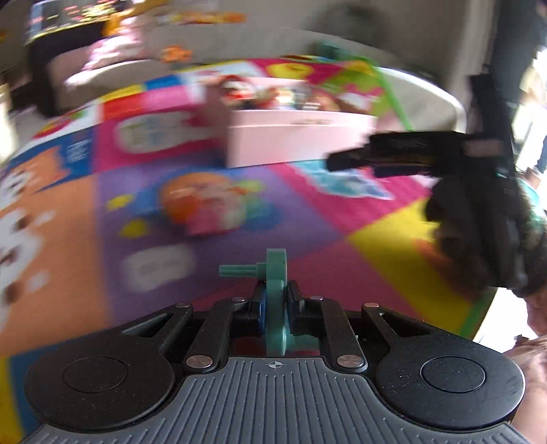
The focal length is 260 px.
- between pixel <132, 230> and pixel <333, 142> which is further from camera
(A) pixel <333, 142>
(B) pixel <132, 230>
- A
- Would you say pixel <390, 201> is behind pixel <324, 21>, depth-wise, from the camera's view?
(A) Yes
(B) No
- B
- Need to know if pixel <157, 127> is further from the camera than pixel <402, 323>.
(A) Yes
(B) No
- A
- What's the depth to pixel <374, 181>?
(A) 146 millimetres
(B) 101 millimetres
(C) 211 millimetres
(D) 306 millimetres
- D
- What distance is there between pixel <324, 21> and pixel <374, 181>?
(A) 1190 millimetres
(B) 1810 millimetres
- A
